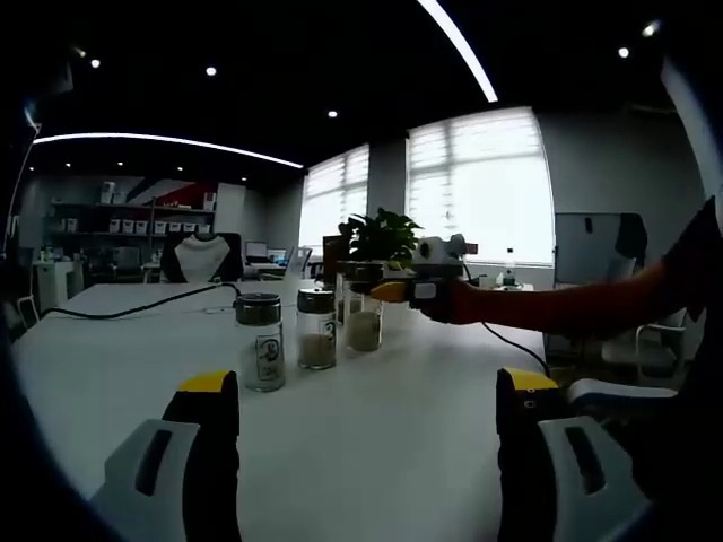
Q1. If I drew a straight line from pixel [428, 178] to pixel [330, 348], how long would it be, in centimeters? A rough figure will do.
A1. 273 cm.

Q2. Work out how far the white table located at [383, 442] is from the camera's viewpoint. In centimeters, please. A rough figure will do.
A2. 13 cm.

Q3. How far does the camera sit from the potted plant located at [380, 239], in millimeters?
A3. 1025 mm.

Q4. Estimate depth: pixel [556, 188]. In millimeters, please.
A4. 1635 mm.

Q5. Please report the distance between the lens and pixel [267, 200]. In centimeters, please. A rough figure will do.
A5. 512 cm.

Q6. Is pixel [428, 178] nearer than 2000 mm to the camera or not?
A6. Nope.

